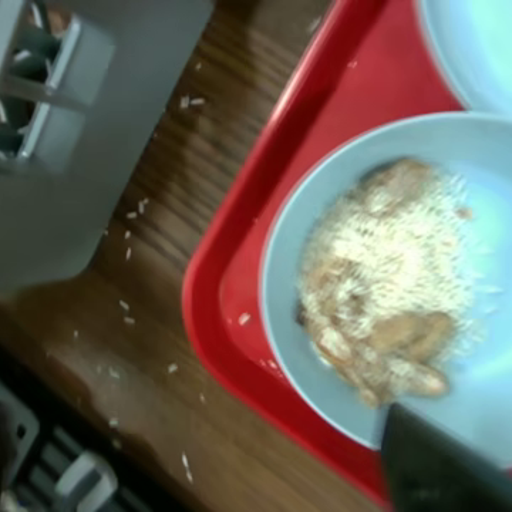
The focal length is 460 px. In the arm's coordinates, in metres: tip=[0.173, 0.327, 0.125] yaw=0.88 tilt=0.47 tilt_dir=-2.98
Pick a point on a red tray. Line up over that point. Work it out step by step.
Red tray: pixel (364, 83)
Spot straight below the gripper: (285, 310)
Error right in the picture ≈ 0.027 m
Error up in the picture ≈ 0.095 m
Picture right, in the arm's axes = (cos(yaw), sin(yaw)) = (cos(0.88), sin(0.88)) = (0.637, 0.771)
Picture up, in the arm's axes = (-sin(yaw), cos(yaw)) = (-0.771, 0.637)
Move = error right × picture right + error up × picture up = 0.027 × (0.637, 0.771) + 0.095 × (-0.771, 0.637) = (-0.056, 0.081) m
Target = tip + move = (0.173, 0.327) + (-0.056, 0.081) = (0.117, 0.408) m
Length of the move = √((-0.056)² + 0.081²) = 0.098 m
Already lined up (within 0.02 m)? 0.098 ≥ 0.02, so no
